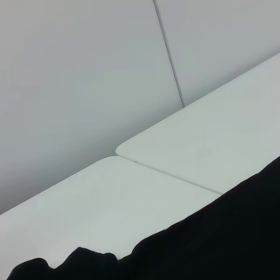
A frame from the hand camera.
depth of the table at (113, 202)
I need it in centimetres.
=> 66.2
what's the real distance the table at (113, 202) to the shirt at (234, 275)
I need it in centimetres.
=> 24.5
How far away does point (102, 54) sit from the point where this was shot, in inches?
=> 32.0
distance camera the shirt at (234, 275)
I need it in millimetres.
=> 455
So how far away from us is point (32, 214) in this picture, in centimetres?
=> 70.6
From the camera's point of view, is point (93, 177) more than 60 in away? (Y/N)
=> N.
